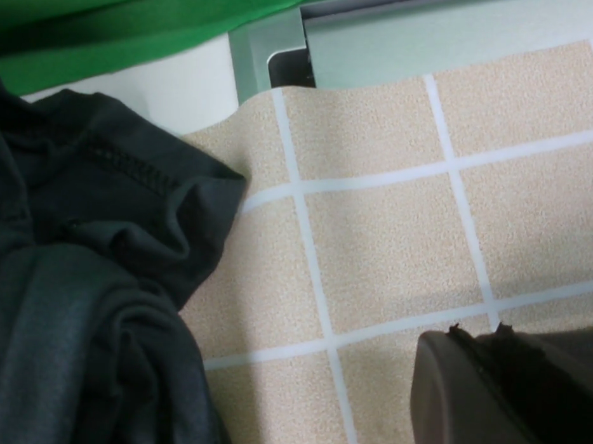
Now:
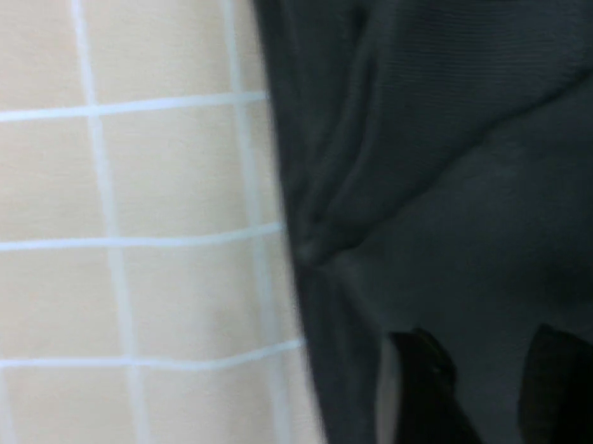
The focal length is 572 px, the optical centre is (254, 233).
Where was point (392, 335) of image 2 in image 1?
on the gripper
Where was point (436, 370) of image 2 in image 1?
on the gripper
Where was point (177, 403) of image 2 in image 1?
out of view
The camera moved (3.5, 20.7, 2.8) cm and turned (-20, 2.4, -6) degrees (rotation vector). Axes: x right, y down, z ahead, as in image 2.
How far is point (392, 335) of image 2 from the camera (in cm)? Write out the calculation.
In image 1: it moves with the camera, so can't triangulate
Depth ≈ 11.2 cm
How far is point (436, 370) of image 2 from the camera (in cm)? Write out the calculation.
In image 1: it moves with the camera, so can't triangulate
Depth ≈ 9.9 cm
